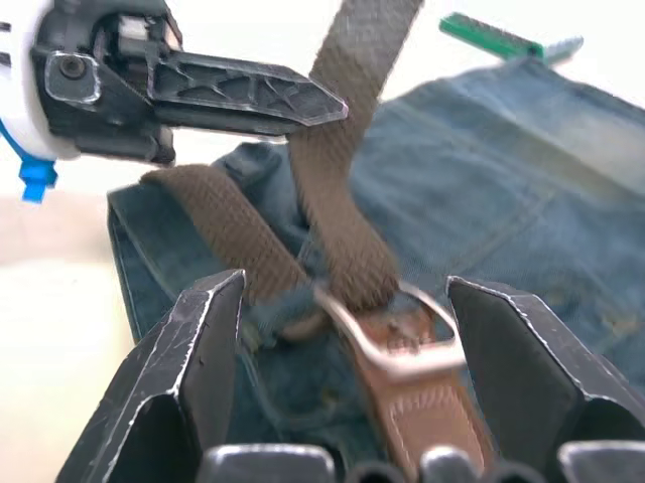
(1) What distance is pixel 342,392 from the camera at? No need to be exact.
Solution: 15 cm
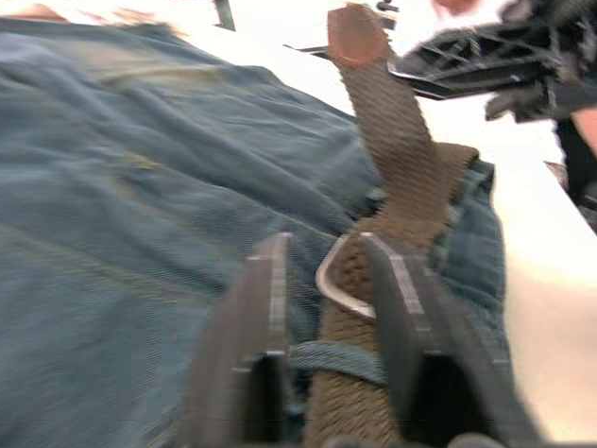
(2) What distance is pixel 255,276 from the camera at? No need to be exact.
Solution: 8 cm
